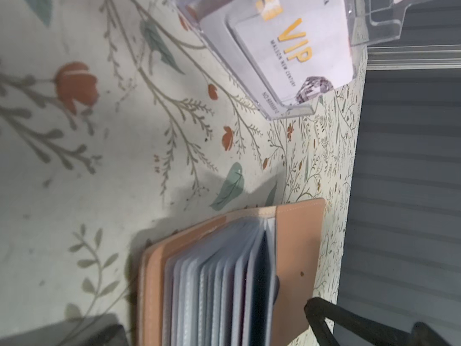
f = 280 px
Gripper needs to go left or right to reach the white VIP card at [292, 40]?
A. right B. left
A
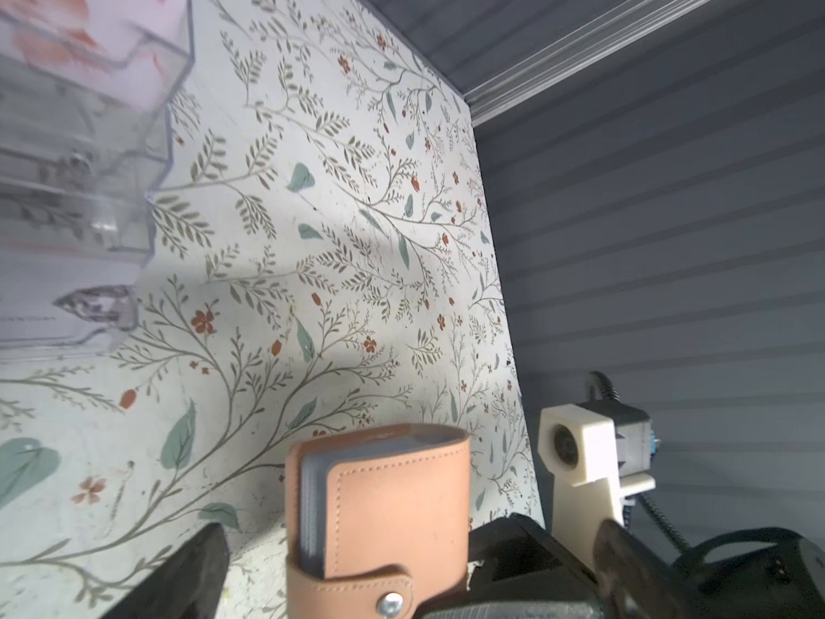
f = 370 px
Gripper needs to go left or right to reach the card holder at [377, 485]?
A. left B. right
A
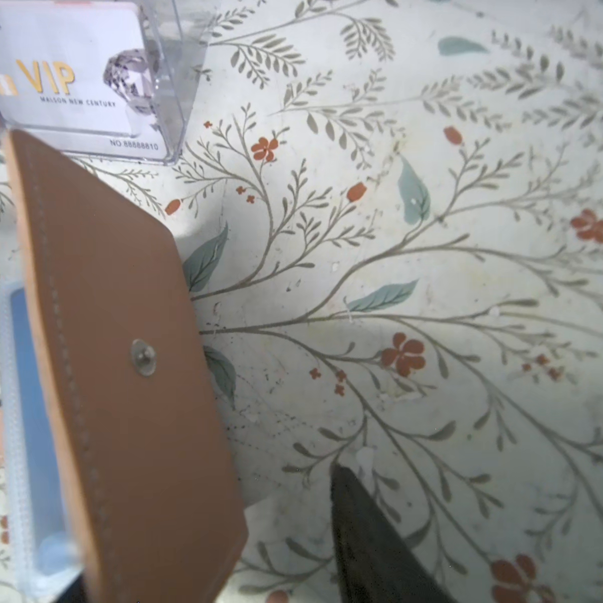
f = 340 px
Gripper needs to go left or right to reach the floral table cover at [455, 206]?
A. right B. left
A
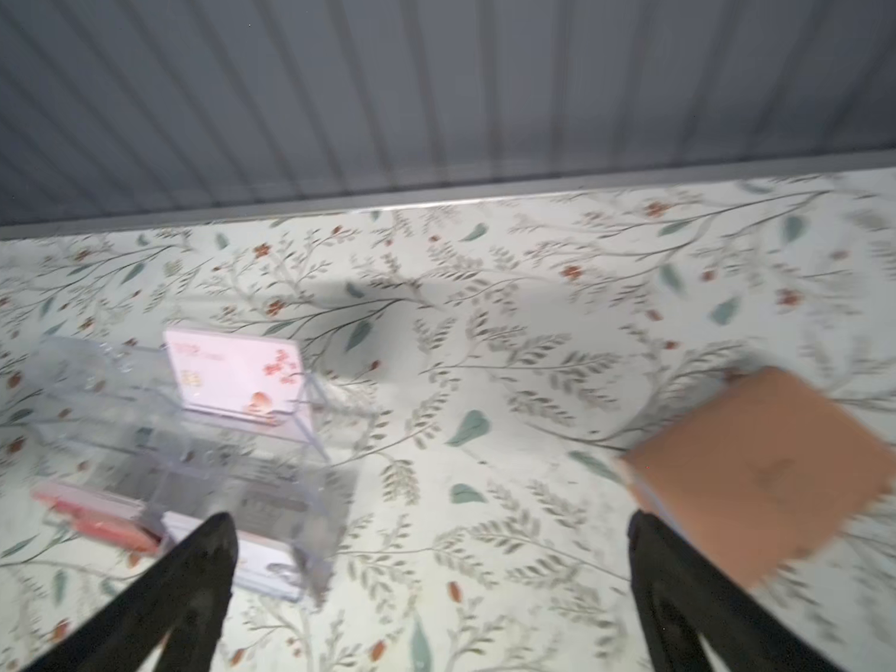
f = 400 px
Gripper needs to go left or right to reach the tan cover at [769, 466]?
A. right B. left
A
